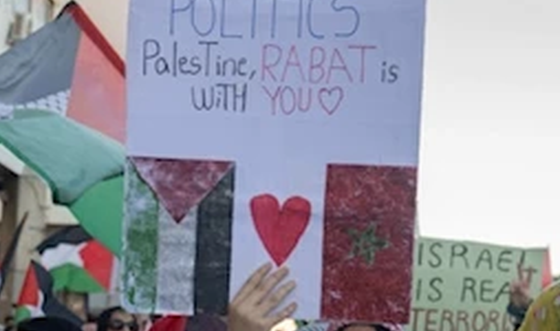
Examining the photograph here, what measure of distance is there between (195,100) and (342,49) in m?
0.38

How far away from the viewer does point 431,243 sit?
6579 mm

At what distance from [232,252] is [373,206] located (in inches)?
13.7

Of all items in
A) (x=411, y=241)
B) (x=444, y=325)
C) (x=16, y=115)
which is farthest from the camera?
(x=444, y=325)

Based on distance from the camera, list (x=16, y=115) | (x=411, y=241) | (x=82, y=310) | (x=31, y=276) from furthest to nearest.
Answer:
(x=82, y=310) → (x=31, y=276) → (x=16, y=115) → (x=411, y=241)

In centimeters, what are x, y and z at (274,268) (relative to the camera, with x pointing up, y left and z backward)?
(-24, 1, -250)

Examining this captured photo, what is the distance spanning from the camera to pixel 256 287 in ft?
7.89

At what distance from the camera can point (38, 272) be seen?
8362 millimetres

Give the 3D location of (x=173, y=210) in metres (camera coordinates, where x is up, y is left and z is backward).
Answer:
(-0.11, 0.25, -2.53)

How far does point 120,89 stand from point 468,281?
8.40ft

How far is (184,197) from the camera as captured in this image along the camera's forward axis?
2.54 metres

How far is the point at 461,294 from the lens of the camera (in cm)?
632

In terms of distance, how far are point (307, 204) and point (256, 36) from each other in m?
0.45

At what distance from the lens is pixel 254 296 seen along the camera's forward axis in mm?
2373

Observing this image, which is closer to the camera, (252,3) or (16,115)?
(252,3)

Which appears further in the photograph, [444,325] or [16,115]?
[444,325]

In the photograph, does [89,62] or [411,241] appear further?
[89,62]

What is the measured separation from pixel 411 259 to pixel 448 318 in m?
3.84

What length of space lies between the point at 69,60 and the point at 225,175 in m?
2.29

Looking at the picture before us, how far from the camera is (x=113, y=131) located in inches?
188

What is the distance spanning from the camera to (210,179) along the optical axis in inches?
101

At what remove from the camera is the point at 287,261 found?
251cm

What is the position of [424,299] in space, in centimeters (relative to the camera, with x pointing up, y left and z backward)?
(-78, -85, -630)
